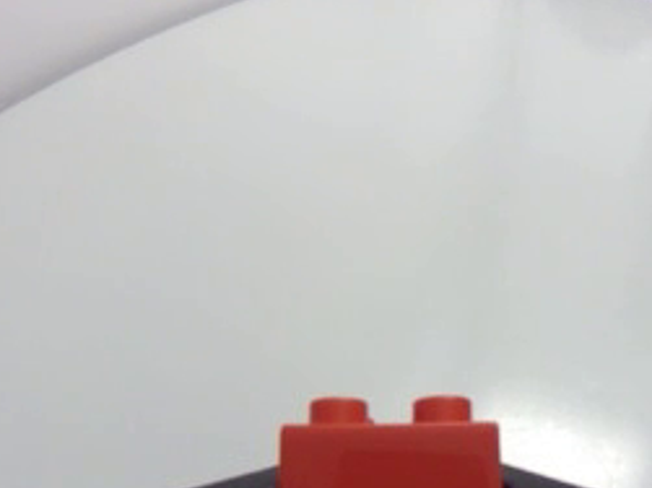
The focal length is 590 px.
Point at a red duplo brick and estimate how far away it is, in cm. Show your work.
Location: (390, 481)
Edge pixels: (276, 476), (502, 476)
Span in pixels = 502 − 276 = 226 px
Actual span ≈ 3.4 cm
Depth = focal length × actual span ÷ span in pixels = 590 × 3.4 ÷ 226 = 8.9 cm
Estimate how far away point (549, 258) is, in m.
0.251
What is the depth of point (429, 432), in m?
0.088
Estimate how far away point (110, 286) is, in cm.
22.8
